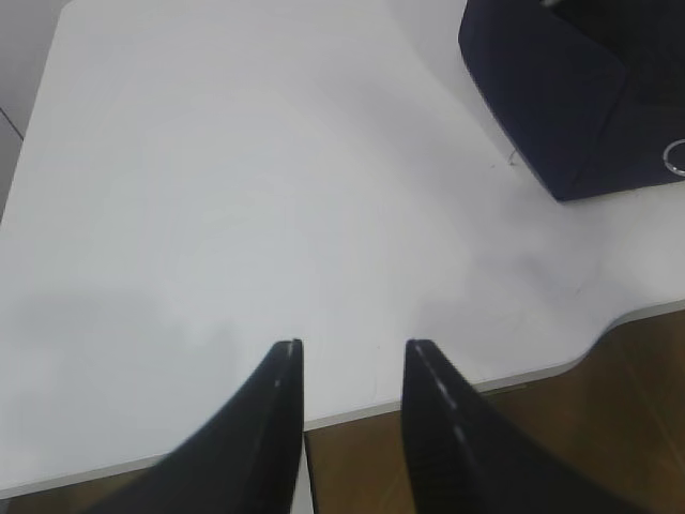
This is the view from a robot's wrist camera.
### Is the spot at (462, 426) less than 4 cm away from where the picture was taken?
no

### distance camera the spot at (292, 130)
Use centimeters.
about 49.2 cm

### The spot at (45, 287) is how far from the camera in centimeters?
about 40.3 cm

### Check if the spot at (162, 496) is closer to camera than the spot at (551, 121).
yes

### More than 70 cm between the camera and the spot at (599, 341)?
no

